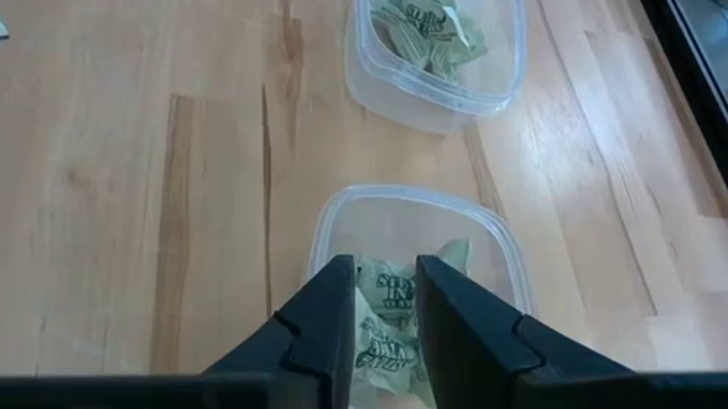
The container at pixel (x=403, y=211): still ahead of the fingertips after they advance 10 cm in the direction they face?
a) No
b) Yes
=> a
